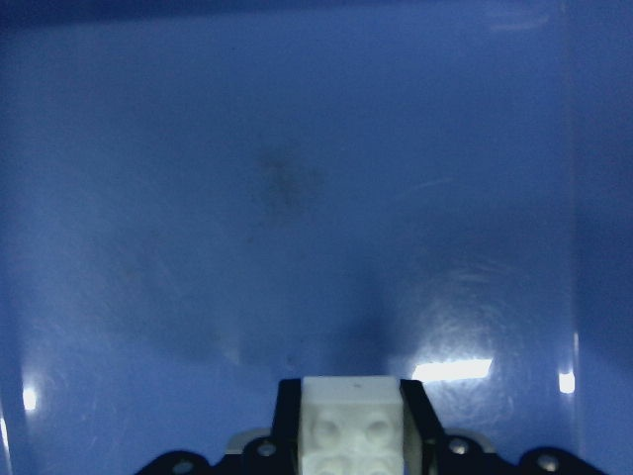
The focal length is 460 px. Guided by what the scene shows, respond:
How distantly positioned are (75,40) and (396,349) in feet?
0.53

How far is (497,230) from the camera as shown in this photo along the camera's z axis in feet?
0.57

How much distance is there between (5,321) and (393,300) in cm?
14.3

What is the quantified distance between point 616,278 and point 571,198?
0.03 meters

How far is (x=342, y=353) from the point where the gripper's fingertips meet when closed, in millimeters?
20

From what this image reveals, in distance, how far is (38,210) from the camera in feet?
0.54

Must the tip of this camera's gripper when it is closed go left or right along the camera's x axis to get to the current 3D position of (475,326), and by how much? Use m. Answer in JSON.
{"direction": "right", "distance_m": 0.048}

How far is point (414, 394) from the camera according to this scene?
145 millimetres

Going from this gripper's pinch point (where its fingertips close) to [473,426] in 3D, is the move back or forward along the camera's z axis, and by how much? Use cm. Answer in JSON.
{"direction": "forward", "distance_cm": 2.0}

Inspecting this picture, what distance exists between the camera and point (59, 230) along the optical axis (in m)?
0.17

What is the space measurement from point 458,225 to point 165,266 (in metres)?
0.11

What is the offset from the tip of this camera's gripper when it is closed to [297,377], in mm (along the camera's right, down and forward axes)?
(-21, -5, 15)

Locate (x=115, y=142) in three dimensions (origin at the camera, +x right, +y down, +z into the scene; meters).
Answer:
(-0.073, -0.035, 0.164)

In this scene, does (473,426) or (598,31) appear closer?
(598,31)

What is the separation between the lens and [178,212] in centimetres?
16.7

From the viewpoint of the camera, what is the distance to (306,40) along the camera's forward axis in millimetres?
164

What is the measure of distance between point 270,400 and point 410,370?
5.5 centimetres

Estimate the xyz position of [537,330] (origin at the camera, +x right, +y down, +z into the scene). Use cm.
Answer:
(8.5, 3.5, 17.8)

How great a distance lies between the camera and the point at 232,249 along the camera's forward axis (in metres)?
0.17

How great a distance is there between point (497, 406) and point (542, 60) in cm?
13.2

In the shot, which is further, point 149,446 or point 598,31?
point 149,446

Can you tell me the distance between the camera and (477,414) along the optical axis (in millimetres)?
180

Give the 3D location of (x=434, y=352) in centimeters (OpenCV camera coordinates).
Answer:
(4.4, 4.4, 17.6)

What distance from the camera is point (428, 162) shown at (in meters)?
0.17
